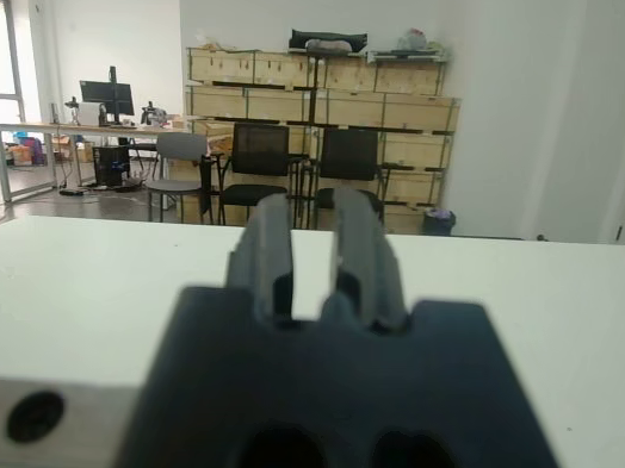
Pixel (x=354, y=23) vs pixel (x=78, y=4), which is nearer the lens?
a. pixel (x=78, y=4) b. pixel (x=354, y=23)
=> b.
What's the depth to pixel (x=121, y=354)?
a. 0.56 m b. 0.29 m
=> b.
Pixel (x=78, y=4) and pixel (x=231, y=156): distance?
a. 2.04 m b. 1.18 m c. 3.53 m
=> c.
